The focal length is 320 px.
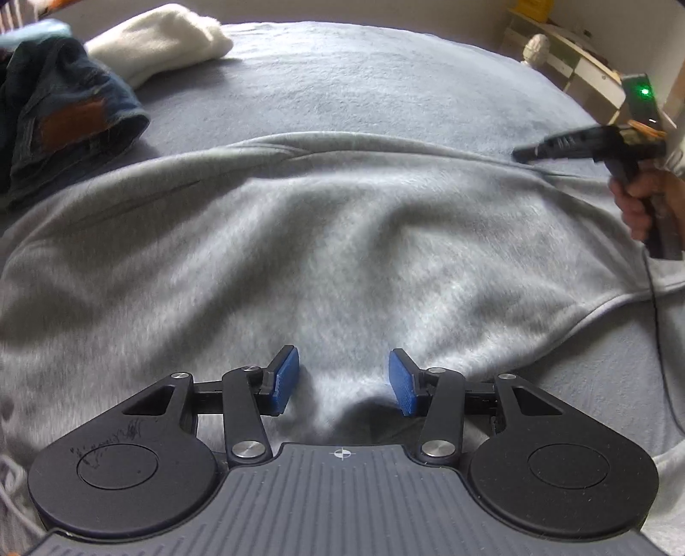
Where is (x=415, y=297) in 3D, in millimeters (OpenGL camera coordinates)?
(41, -6, -180)

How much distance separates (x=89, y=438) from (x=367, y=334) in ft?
0.434

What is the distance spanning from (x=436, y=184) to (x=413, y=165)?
0.027m

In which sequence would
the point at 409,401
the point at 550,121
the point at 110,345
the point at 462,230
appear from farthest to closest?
1. the point at 550,121
2. the point at 462,230
3. the point at 110,345
4. the point at 409,401

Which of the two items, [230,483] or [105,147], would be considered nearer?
[230,483]

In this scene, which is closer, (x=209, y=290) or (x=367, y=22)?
(x=209, y=290)

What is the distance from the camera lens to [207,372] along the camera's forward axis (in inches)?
5.43

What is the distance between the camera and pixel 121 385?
0.125 m

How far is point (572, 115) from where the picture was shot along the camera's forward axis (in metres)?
0.514

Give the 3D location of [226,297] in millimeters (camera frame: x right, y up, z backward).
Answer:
(-59, -6, -157)

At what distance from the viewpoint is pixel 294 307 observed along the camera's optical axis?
164 mm

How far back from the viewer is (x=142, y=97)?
273 mm

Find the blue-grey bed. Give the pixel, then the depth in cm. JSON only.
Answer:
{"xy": [385, 81], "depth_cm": 35.4}

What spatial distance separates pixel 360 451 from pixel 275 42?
0.546 meters

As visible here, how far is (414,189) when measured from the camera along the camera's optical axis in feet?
0.763

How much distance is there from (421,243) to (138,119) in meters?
0.261

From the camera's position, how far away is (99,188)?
0.151 metres

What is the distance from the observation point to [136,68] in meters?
0.256
